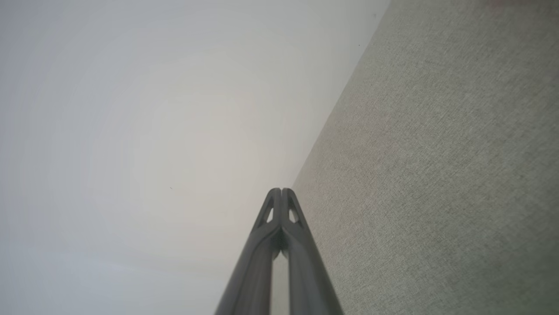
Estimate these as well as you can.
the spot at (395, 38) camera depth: 25.5 centimetres
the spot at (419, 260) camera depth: 15.3 centimetres
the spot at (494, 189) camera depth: 12.2 centimetres
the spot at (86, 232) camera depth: 64.3 centimetres
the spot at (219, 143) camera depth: 57.8 centimetres
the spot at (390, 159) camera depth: 20.2 centimetres
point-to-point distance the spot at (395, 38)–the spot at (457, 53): 11.4 centimetres
